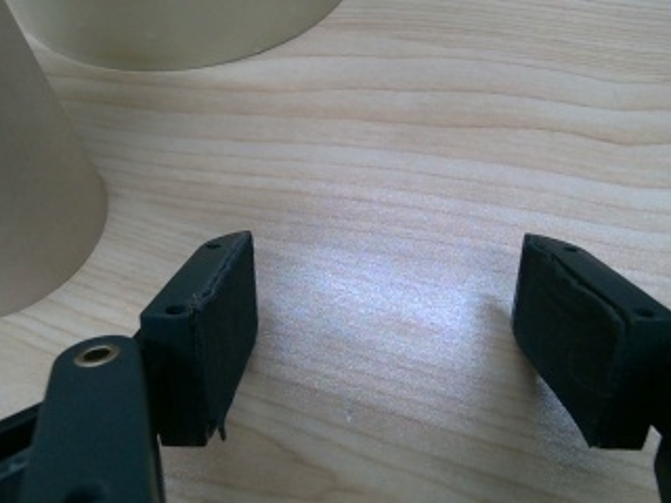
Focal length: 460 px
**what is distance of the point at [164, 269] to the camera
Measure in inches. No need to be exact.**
4 in

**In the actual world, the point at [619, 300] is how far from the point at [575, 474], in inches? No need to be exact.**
2 in

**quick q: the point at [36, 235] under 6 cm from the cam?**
no

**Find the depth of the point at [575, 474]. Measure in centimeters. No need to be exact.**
9 cm

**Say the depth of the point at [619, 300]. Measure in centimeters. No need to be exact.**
6 cm

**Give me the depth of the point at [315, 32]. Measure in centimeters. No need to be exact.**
16 cm

